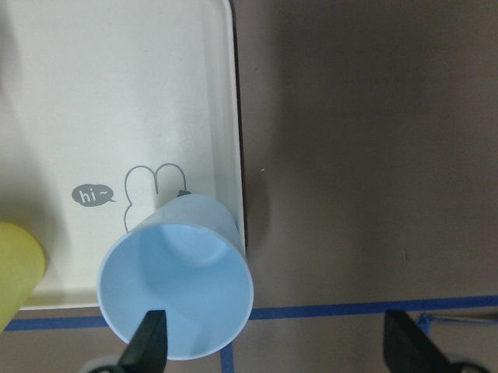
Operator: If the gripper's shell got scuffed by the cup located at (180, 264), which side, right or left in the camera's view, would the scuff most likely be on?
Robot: left
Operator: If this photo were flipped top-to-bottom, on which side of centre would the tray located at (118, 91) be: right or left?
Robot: left
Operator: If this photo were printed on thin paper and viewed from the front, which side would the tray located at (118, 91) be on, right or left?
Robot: left
